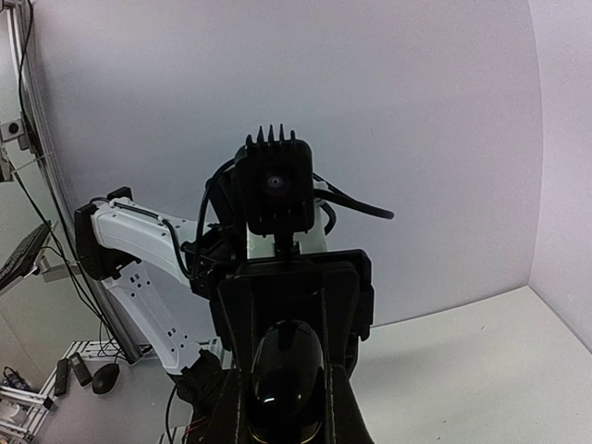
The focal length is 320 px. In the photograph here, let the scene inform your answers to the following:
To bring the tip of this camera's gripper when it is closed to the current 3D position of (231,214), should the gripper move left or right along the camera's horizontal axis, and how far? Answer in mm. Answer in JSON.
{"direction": "left", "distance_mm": 51}

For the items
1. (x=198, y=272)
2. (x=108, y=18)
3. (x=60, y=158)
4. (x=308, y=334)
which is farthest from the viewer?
(x=60, y=158)

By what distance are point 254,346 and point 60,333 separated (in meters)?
1.56

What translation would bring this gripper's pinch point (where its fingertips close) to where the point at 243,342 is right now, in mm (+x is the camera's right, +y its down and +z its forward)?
(-21, 5, 51)

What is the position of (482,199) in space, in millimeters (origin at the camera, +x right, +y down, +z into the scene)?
(408, -49, 588)

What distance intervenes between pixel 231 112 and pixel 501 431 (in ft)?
2.38

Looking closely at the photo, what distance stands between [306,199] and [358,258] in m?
0.06

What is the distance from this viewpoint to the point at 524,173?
564 millimetres

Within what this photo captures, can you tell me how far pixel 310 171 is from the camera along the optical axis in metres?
0.15

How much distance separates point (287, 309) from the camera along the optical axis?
0.18 m

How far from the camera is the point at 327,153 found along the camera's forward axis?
0.56m

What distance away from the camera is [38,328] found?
118.7 centimetres

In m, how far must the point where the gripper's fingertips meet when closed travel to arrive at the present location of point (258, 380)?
0.02

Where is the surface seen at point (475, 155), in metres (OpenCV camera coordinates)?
(0.373, -0.134, 0.554)

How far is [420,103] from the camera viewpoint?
520 millimetres

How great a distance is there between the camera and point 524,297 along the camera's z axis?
24.93 inches

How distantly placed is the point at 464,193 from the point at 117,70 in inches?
28.58

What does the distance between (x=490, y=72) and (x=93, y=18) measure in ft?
2.56

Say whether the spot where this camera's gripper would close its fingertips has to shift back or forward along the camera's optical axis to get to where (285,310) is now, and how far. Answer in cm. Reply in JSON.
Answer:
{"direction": "forward", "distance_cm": 9.0}

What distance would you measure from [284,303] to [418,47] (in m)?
0.52

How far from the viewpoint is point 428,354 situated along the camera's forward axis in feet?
1.90

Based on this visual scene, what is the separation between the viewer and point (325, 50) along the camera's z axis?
0.49m

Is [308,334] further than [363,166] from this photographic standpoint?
No

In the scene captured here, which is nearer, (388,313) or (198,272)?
(198,272)

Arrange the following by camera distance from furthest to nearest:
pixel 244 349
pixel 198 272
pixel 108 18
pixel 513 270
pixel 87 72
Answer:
pixel 513 270 > pixel 87 72 > pixel 108 18 > pixel 198 272 > pixel 244 349

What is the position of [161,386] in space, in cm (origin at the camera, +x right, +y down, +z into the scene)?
(-29.3, 37.4, 62.3)

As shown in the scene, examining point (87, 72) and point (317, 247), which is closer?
point (317, 247)
